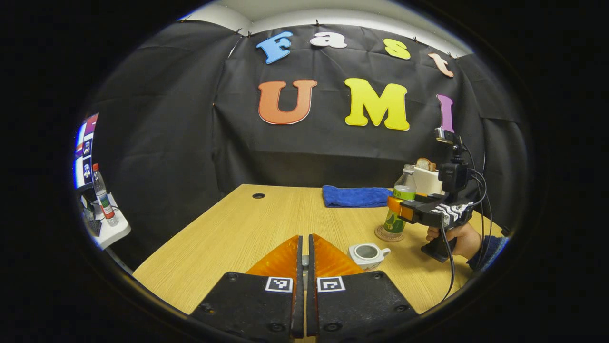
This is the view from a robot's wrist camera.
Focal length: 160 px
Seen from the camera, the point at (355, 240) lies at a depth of 0.320 metres.
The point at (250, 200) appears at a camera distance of 0.541 metres.
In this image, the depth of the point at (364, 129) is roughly 0.641 metres.
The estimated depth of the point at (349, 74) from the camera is 0.595 metres.
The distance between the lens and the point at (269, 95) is 0.686 metres.
